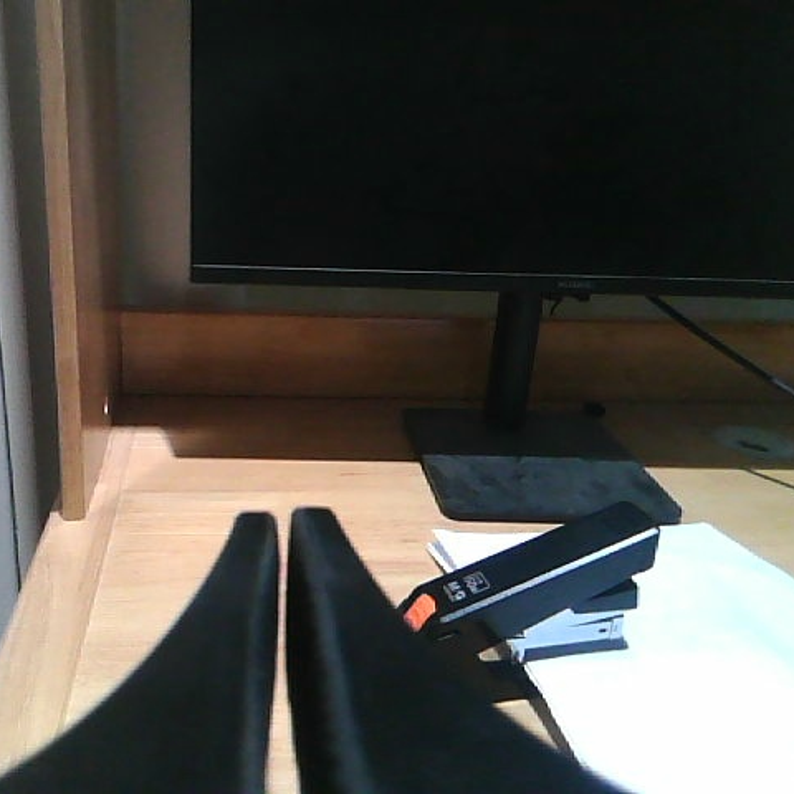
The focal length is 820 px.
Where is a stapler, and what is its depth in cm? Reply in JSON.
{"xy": [550, 596], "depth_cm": 40.5}
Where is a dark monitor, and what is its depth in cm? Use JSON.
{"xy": [526, 153], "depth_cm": 54.4}
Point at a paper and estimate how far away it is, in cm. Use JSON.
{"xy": [715, 702], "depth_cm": 39.4}
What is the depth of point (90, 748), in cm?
6.3
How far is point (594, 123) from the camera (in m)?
0.54
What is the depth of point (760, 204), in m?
0.56
